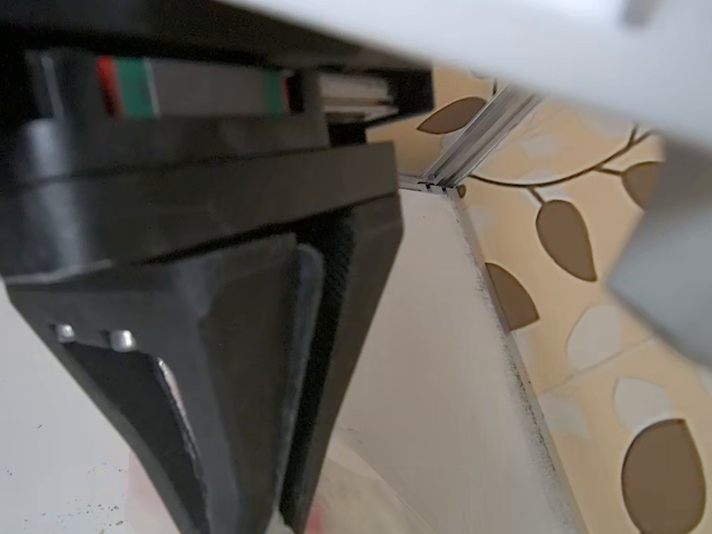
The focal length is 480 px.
**Question:** For my depth test, please say which of point (292, 209) and point (576, 393) is the farther object.
**Answer:** Point (576, 393)

**Question:** For this image, is point (438, 382) less than 90 centimetres away from the camera? Answer yes or no.
**Answer:** Yes

**Question:** Distance of point (301, 469) from the lens (cm)? Roughly is fine. Spell it out.
**Answer:** Ten centimetres

**Question:** Is point (626, 522) at less than 20 centimetres from the camera? Answer yes or no.
**Answer:** No

**Question:** Along the viewing direction, how far away is point (517, 524) (cm)? Roughly is fine. Spell it out.
**Answer:** Fifty-one centimetres

**Question:** Estimate the distance that separates point (292, 209) and point (438, 382). Give it in cm. Roughly is fine. Spell it out.
**Answer:** Fifty centimetres

**Question:** Depth of point (276, 480) from the viewer (cm)? Roughly is fine. Spell it out.
**Answer:** Nine centimetres

